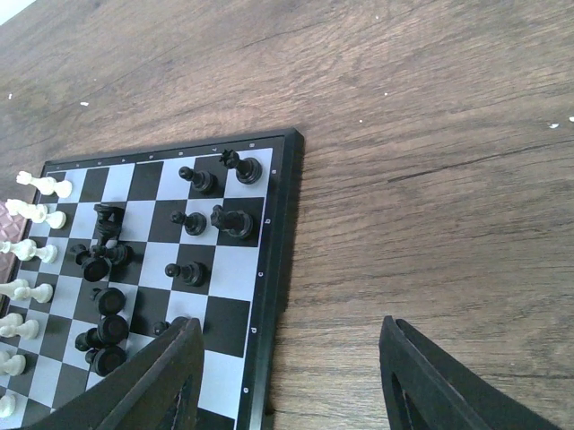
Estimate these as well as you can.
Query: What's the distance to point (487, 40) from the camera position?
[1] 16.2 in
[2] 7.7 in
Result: 2
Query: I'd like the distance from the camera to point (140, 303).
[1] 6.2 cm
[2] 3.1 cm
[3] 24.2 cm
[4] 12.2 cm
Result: 3
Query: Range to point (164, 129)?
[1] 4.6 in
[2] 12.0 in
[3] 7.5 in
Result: 2
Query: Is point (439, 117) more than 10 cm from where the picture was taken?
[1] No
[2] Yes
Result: 2
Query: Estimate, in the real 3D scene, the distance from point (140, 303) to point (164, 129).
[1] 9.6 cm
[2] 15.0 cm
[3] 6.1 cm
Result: 2
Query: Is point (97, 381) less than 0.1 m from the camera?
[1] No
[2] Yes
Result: 1
